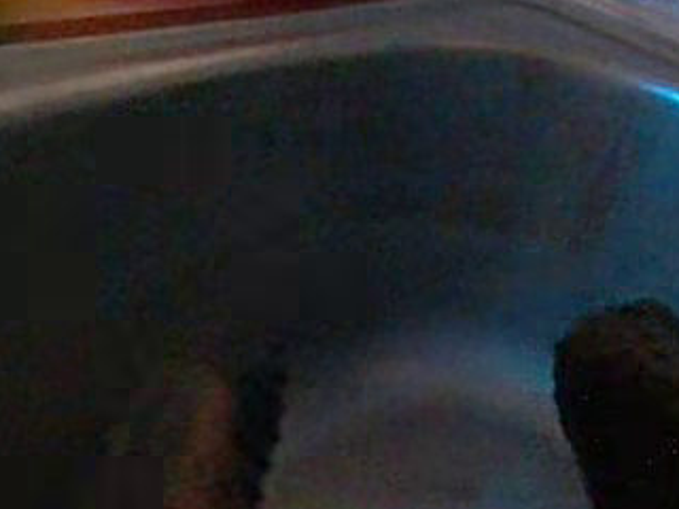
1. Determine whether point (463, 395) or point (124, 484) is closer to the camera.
Point (124, 484)
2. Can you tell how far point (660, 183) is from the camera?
360 millimetres
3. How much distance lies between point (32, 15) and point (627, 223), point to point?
252 millimetres
